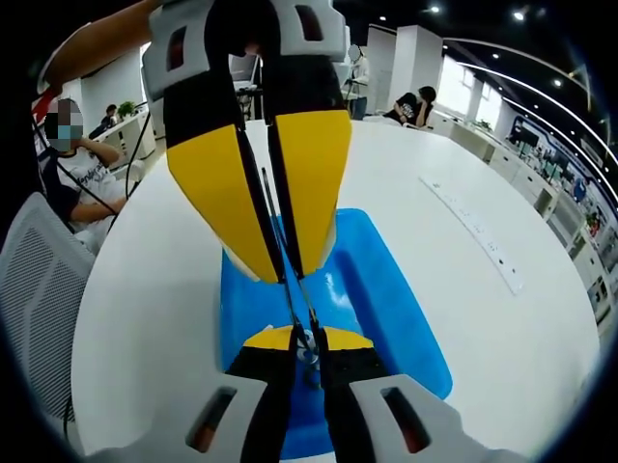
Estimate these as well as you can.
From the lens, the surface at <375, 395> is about 4.9 centimeters away.
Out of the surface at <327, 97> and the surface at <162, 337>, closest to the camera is the surface at <327, 97>.
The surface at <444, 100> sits 294.7 centimeters from the camera.
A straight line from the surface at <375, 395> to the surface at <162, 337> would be 17.4 centimeters long.
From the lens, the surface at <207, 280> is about 17.7 centimeters away.
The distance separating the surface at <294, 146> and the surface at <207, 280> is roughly 17.2 centimeters.
